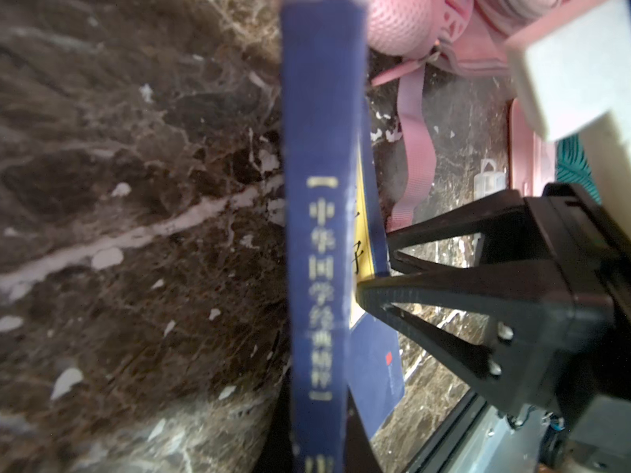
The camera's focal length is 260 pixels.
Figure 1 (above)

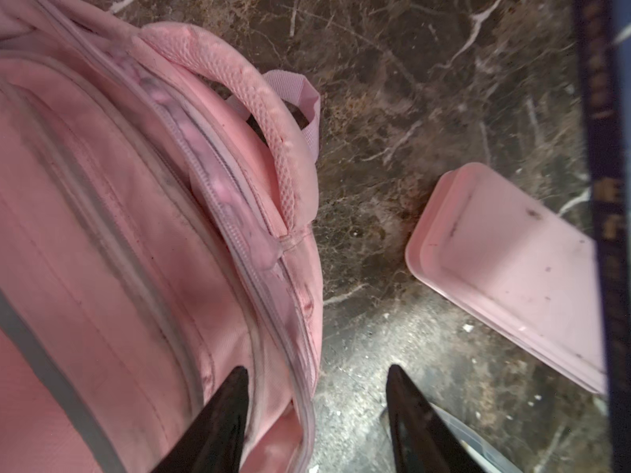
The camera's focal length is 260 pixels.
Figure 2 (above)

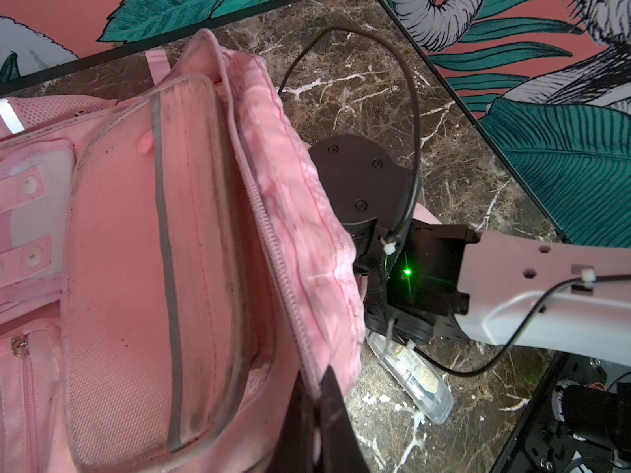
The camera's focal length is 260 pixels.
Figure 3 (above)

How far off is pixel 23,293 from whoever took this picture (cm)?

About 21.7 centimeters

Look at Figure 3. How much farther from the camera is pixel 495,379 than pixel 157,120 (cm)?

About 21.1 centimeters

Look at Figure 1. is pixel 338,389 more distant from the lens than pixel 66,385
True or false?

False

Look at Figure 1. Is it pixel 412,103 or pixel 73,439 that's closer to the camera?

Pixel 73,439

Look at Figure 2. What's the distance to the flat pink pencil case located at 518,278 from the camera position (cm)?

About 18.6 centimeters

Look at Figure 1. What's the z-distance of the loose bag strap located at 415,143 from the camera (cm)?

About 16.9 centimeters

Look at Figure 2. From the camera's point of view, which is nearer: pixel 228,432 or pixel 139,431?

Pixel 228,432

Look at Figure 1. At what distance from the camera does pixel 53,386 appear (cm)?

About 7.9 centimeters

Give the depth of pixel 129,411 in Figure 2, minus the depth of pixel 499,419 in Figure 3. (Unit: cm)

-26.9 centimeters

